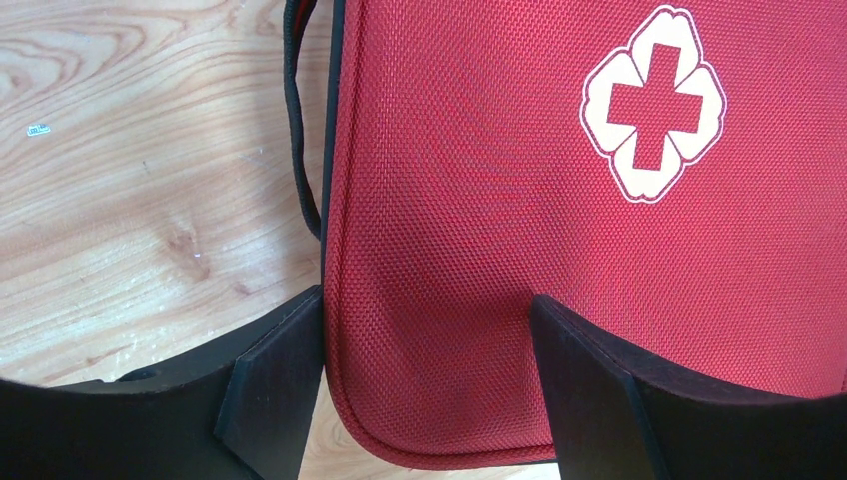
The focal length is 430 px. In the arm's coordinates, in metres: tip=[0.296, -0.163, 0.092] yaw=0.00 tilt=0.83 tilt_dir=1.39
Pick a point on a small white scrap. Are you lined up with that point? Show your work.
Small white scrap: pixel (39, 129)
Going straight down, the gripper lands at: (428, 298)
Error right in the image ≈ -0.163 m
Error up in the image ≈ 0.064 m
Image right, in the arm's axes = (cos(yaw), sin(yaw)) = (cos(0.00), sin(0.00)) = (1.000, 0.000)
Image up, in the arm's axes = (-sin(yaw), cos(yaw)) = (0.000, 1.000)
Move = error right × image right + error up × image up = -0.163 × (1.000, 0.000) + 0.064 × (0.000, 1.000) = (-0.163, 0.064) m
Target = tip + move = (0.296, -0.163) + (-0.163, 0.064) = (0.133, -0.099) m
Distance to move = √((-0.163)² + 0.064²) = 0.175 m
Lined up (within 0.02 m)? 0.175 ≥ 0.02, so no
